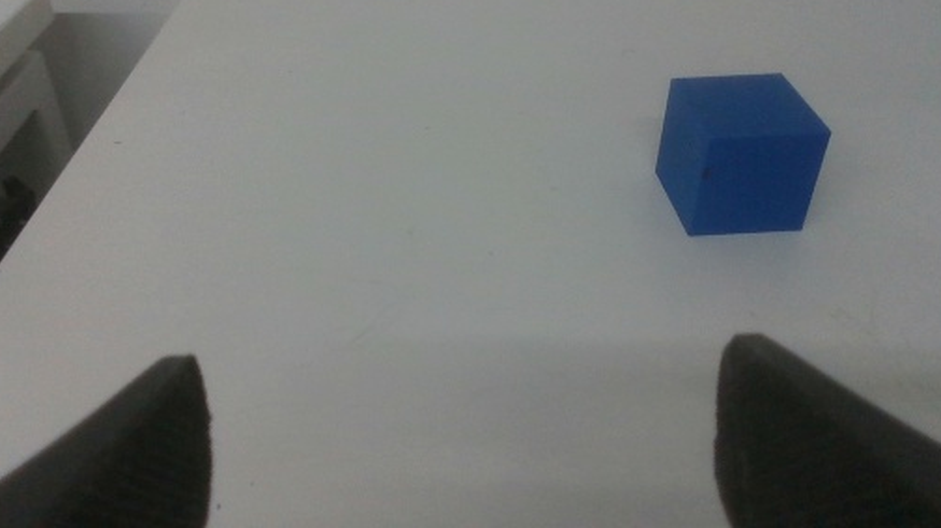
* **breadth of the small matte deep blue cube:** 7.1 cm
